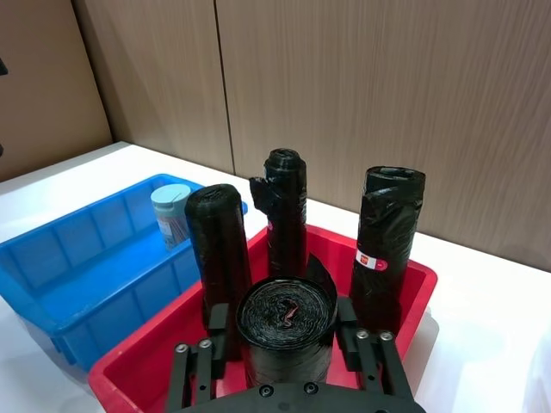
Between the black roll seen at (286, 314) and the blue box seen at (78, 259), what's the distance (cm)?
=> about 37.5 centimeters
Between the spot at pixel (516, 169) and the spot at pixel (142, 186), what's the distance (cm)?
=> about 46.5 centimeters
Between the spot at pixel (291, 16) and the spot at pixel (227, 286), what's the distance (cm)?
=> about 36.7 centimeters
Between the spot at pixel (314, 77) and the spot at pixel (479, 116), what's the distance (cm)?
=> about 21.1 centimeters
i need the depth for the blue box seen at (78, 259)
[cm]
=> about 42.9 centimeters
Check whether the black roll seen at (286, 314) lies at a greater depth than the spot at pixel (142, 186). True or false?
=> false
